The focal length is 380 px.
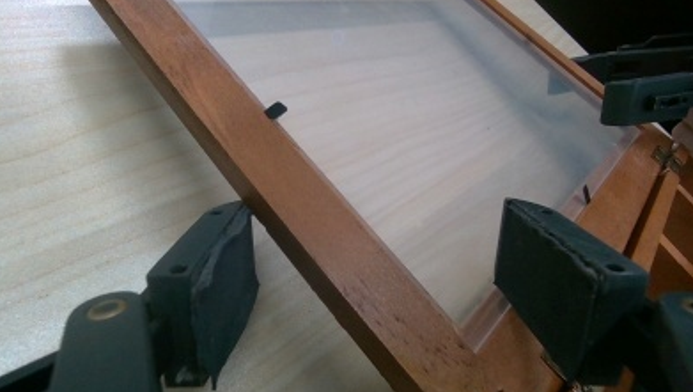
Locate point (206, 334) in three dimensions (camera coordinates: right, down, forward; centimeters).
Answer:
(-2.5, 2.5, 6.8)

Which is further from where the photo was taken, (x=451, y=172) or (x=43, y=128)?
(x=451, y=172)

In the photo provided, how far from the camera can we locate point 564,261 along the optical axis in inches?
2.87

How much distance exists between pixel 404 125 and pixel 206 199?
0.373ft

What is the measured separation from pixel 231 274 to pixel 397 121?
142 millimetres

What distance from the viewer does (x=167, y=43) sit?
0.326 feet

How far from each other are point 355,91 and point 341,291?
0.140 m

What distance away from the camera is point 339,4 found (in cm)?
23.7

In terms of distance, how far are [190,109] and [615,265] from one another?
93 millimetres

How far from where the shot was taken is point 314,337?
121 mm

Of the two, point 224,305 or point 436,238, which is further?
point 436,238

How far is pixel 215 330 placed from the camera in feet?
0.237

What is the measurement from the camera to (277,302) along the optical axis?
0.397 ft

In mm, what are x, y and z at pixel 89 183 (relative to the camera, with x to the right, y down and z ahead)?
(-76, -4, 111)

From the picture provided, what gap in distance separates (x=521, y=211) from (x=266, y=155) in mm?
61

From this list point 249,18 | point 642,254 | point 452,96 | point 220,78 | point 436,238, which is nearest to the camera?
point 220,78

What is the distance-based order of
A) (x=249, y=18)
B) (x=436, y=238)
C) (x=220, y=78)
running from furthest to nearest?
(x=249, y=18) → (x=436, y=238) → (x=220, y=78)

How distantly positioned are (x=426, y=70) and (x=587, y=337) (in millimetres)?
203

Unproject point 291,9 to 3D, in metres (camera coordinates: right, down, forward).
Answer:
(-0.030, -0.102, 0.209)

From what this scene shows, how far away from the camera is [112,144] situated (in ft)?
0.395

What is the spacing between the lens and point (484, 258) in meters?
0.169

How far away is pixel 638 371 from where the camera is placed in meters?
0.062

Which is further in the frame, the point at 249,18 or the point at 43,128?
the point at 249,18
